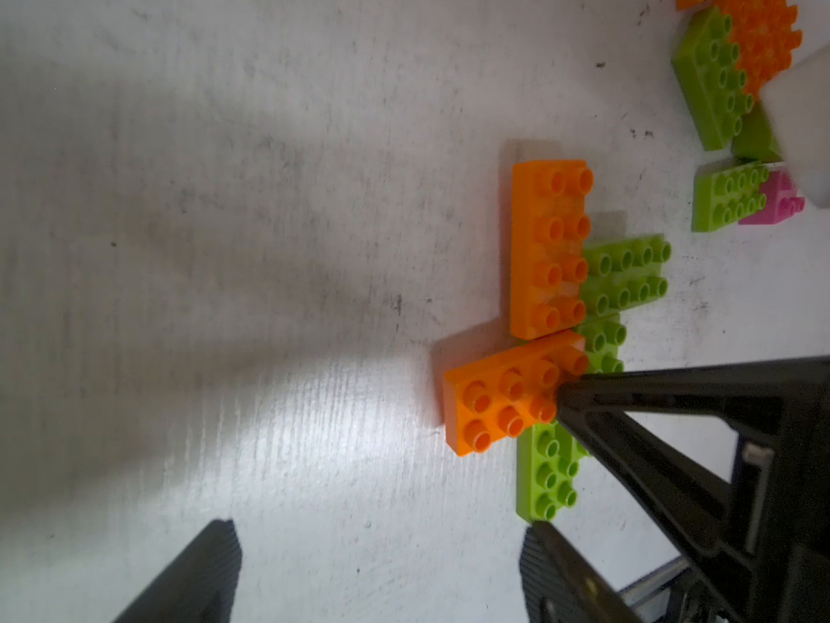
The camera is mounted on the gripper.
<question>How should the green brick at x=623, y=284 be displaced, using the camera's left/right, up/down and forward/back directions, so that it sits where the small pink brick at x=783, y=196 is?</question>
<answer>14.5 centimeters to the right, 5.8 centimeters up, 6.8 centimeters forward</answer>
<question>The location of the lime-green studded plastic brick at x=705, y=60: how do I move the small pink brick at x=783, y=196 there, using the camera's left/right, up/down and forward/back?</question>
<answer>9.7 centimeters to the left, 4.7 centimeters up, 5.6 centimeters back</answer>
